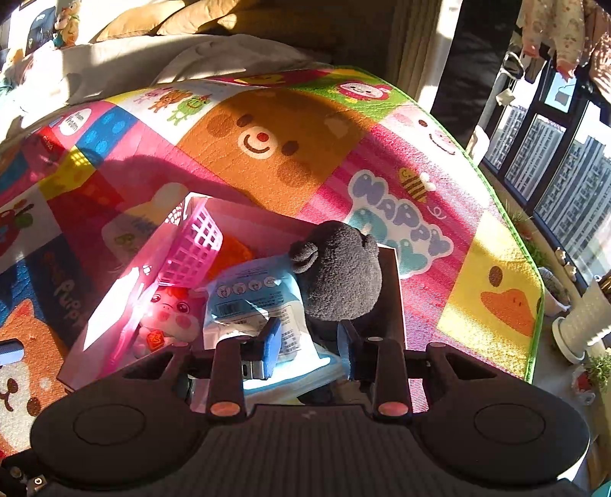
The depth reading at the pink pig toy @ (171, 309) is 18.7 centimetres.
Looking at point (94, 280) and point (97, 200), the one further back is point (97, 200).
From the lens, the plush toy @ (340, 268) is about 19.3 centimetres away.
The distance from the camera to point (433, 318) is 27.9 centimetres.
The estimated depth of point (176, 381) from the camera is 6.5 centimetres.
